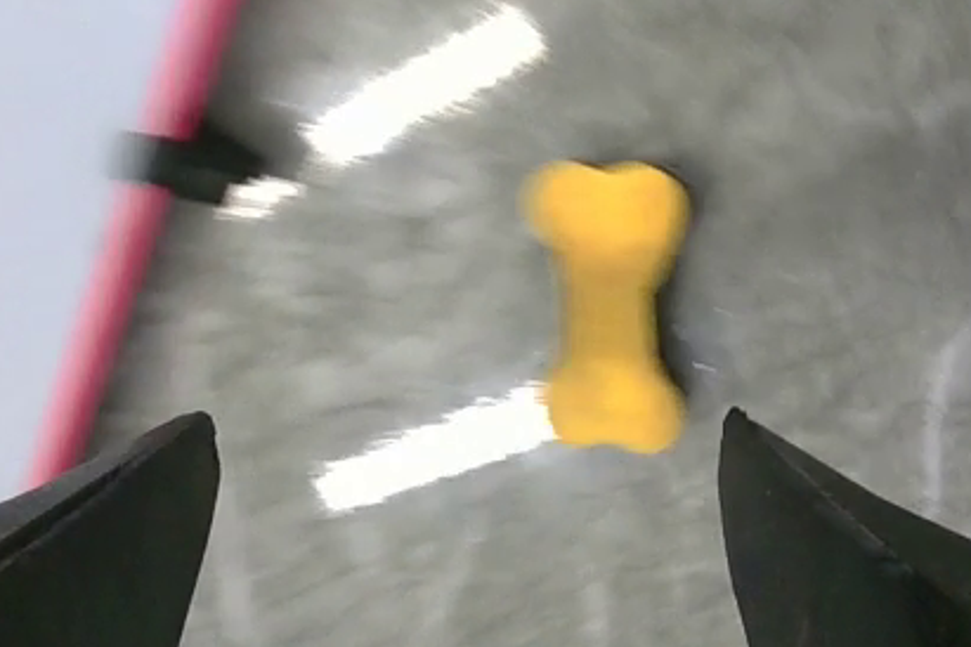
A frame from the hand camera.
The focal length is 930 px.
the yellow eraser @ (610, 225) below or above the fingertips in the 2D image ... Above
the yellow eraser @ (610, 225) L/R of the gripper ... Right
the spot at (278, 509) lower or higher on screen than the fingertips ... Lower
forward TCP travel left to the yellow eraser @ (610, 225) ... 3.1 in
